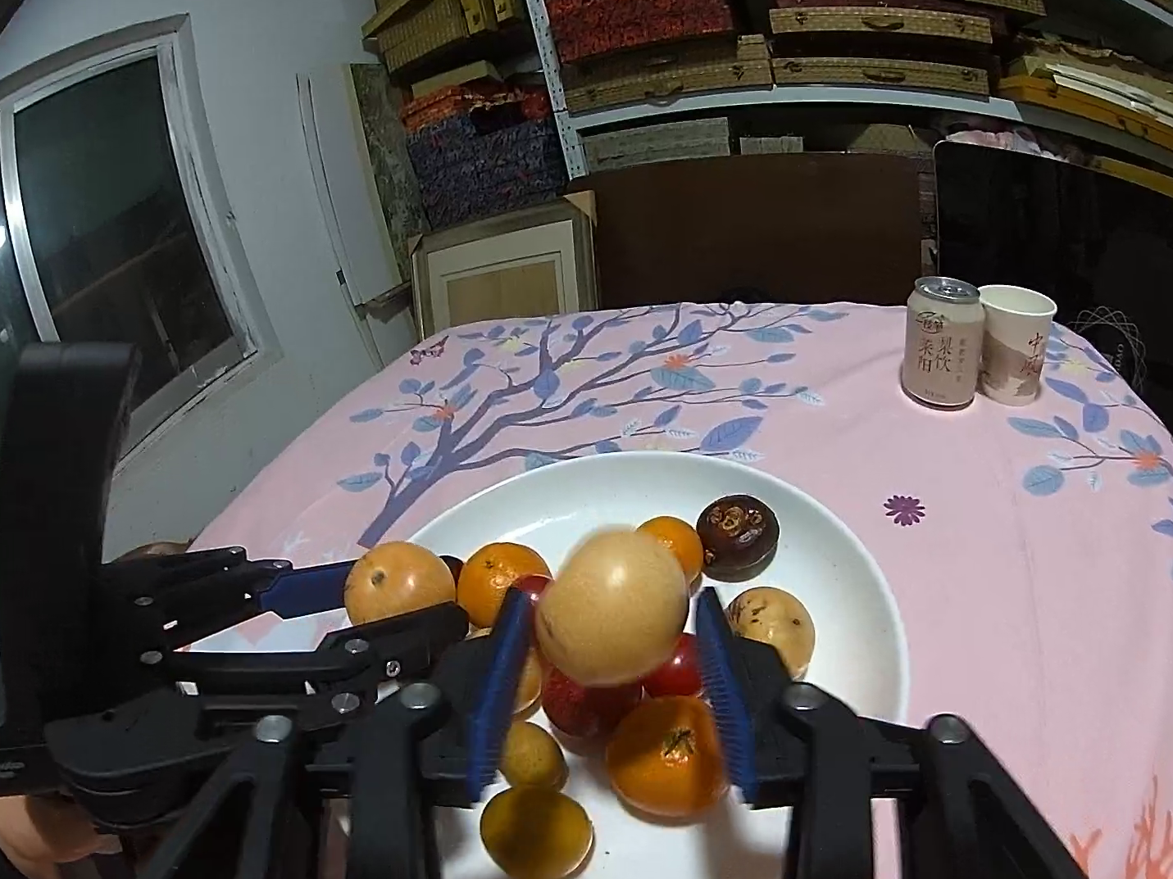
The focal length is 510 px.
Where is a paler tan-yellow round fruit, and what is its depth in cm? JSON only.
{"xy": [614, 609], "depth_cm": 10.9}
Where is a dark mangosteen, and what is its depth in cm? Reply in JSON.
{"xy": [735, 535], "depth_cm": 23.5}
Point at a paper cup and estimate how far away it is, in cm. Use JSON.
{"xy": [1016, 356], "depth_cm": 28.8}
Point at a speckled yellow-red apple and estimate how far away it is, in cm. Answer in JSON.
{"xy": [772, 627], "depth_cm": 17.5}
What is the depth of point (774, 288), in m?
1.147
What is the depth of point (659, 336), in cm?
50.8
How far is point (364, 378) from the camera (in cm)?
144.6
